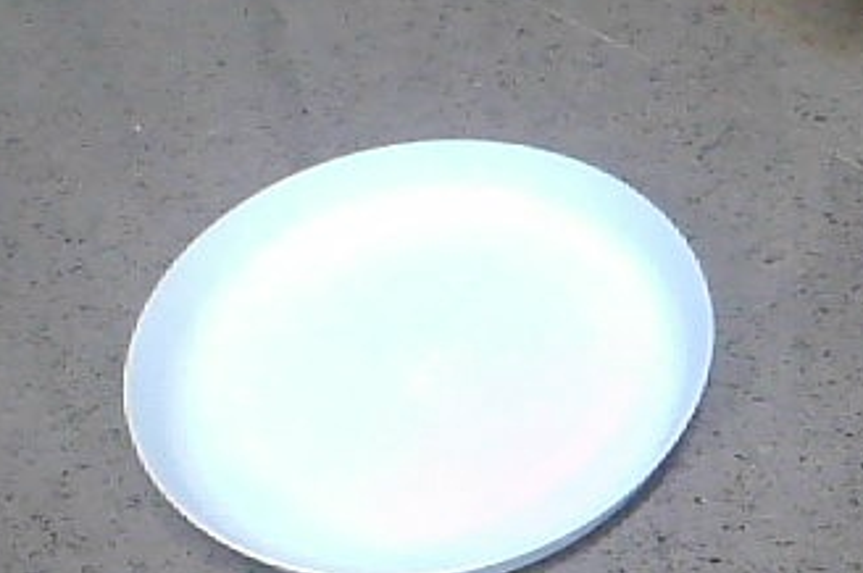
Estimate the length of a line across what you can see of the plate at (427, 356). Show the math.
Actual size: about 18.2 cm
Opposite edges: (139, 458), (701, 271)
Apparent size = sqrt((701 - 139)^2 + (458 - 271)^2) = 592 px
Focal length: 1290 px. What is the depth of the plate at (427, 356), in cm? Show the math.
Depth = focal length * actual size / apparent size = 1290 * 18.2 / 592 = 39.7 cm
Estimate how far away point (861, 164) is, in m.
0.457
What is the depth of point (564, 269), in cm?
43.5
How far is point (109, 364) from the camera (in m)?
0.436
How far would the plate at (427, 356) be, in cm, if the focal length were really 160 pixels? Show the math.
Depth = focal length * actual size / apparent size = 160 * 18.2 / 592 = 4.9 cm
